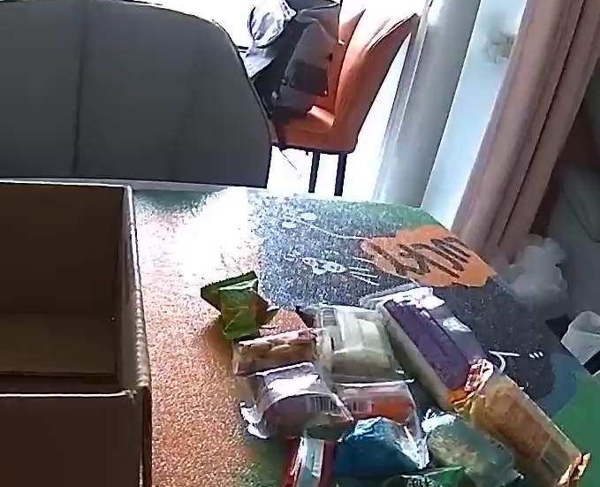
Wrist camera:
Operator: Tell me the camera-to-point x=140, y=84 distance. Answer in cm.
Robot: 81.9 cm
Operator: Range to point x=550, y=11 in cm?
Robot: 181.5 cm
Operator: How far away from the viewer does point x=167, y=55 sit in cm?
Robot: 82.3 cm
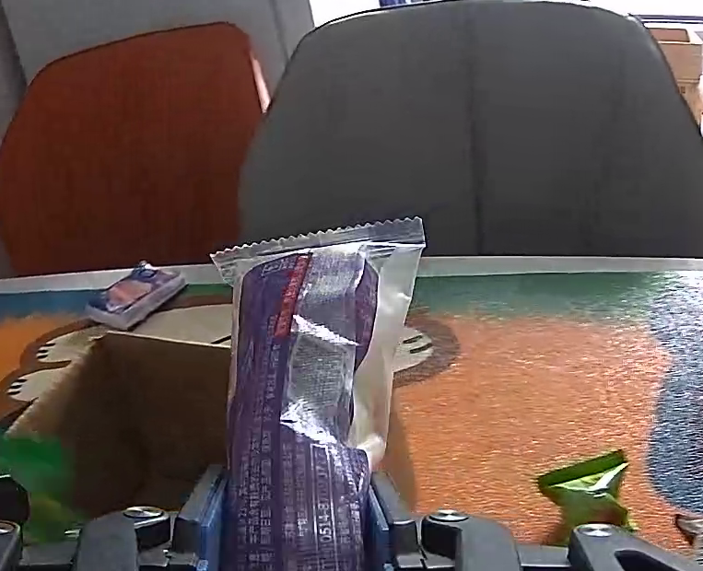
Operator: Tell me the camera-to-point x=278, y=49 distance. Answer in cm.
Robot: 93.6 cm
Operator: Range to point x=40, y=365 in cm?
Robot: 49.8 cm
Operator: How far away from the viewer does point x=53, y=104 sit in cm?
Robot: 92.7 cm
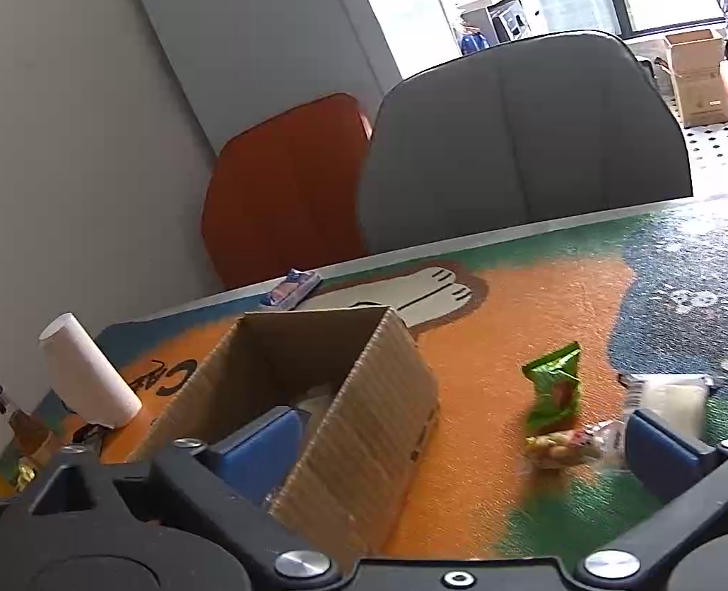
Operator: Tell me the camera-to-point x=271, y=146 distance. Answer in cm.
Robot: 105.0 cm
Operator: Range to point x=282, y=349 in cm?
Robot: 42.6 cm
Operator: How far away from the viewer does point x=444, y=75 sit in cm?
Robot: 72.4 cm
